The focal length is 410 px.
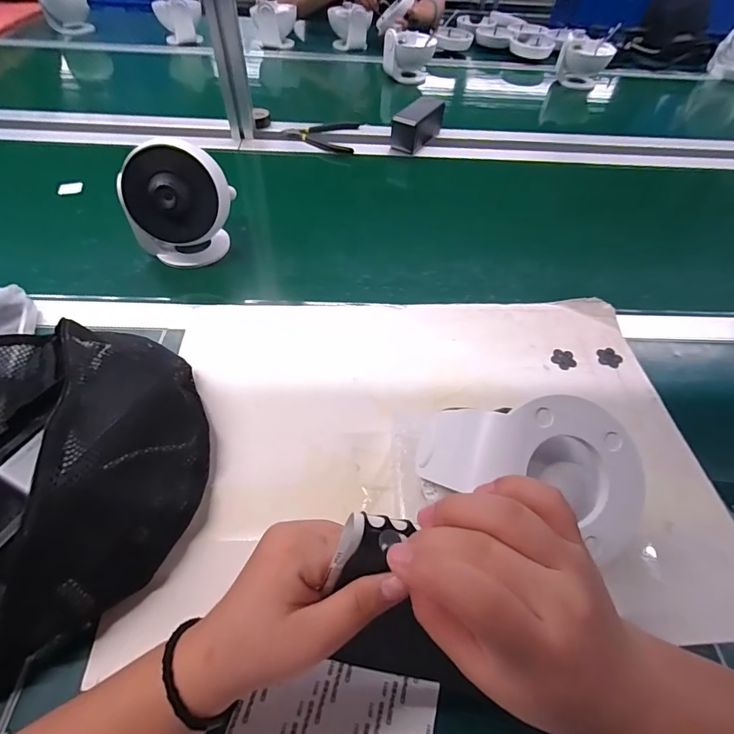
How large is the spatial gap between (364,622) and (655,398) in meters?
0.38

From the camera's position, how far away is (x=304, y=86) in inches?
47.58

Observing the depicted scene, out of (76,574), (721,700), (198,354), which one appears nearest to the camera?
(721,700)

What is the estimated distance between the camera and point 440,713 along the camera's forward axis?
260 millimetres

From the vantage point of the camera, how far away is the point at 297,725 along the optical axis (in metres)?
0.25

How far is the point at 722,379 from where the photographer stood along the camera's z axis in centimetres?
45.0

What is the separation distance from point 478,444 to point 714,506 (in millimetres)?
272

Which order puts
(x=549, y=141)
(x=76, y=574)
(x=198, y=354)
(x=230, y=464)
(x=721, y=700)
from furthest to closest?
(x=549, y=141) > (x=198, y=354) > (x=230, y=464) > (x=76, y=574) > (x=721, y=700)

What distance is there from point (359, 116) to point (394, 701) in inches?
55.99

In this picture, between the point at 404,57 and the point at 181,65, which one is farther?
the point at 181,65

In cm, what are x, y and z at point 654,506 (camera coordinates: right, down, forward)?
(24.4, 11.9, 34.9)

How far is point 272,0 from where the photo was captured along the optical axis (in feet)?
3.44

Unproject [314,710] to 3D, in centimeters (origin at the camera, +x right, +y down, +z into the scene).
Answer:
(-3.3, 21.5, 25.8)

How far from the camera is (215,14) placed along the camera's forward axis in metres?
0.63

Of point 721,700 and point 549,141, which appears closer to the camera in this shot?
point 721,700

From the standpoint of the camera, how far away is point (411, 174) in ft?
2.56

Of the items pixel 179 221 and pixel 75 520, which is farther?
pixel 179 221

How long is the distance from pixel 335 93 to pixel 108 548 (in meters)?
1.34

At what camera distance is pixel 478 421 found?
24.1 cm

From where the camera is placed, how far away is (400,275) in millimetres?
534

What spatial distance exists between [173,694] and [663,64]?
166.0 cm

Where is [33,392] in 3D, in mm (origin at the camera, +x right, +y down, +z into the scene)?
(-298, 23, 368)

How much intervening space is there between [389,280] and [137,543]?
15.29 inches
